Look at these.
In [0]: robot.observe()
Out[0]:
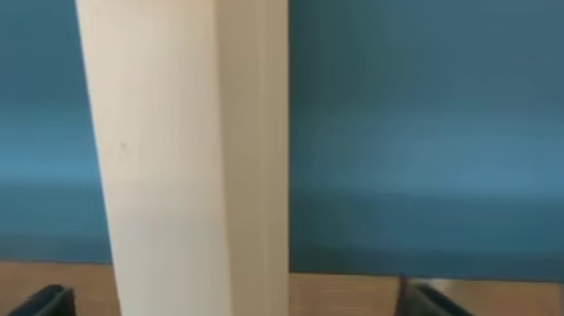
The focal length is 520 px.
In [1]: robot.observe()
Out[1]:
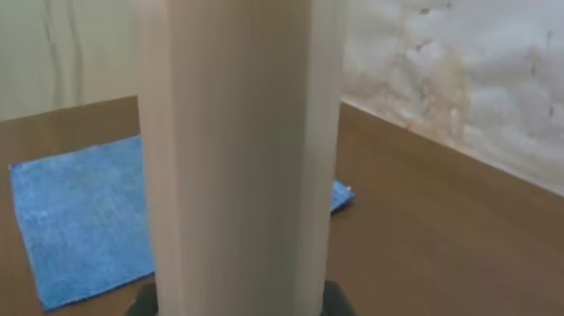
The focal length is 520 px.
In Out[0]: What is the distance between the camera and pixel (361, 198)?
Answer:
It's 9.8cm away.
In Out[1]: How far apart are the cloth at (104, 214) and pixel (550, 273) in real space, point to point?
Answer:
That's roughly 41.0cm.
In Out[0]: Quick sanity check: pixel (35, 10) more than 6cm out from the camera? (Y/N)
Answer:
Y
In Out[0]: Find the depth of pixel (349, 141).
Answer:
9.4cm, roughly.
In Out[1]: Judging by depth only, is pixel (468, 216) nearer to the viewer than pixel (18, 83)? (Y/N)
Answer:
Y
